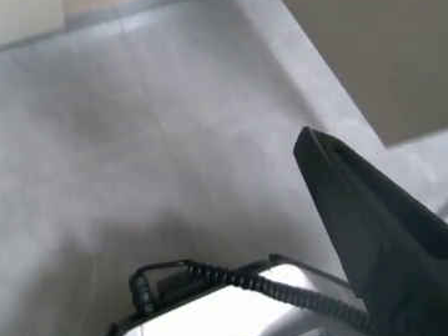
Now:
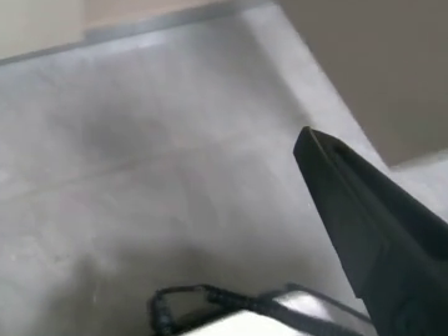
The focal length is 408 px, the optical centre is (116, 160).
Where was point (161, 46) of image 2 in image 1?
[148, 28]
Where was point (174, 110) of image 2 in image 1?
[163, 94]
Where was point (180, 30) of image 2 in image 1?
[167, 10]
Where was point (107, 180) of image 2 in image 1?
[98, 170]
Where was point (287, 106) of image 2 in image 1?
[279, 85]
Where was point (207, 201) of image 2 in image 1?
[201, 187]
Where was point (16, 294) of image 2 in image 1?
[11, 291]
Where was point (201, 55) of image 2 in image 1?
[189, 35]
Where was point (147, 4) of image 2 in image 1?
out of view
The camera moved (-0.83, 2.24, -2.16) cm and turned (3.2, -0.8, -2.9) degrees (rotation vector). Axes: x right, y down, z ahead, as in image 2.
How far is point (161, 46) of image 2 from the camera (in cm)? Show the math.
In image 1: (148, 28)
Lens distortion: small
Corrected for the turn = (148, 28) rotated by (-3.2, 0.8, 2.9) degrees = (159, 54)
Parallax in y = 54 - 46 = 8 px, too small to triangulate
Depth: about 87.4 cm
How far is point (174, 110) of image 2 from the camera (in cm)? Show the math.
In image 1: (163, 94)
Lens distortion: small
Corrected for the turn = (163, 94) rotated by (-3.2, 0.8, 2.9) degrees = (171, 120)
Parallax in y = 120 - 110 = 10 px
Pixels from centre = 120 - 160 = -40 px
Depth = (focal length * move down - pixels from centre * move ahead) / parallax = (408 * 2.24 - (-40) * (-2.16)) / 10 = (913.92 - 86.4) / 10 = 827.52 / 10 = 82.8 cm
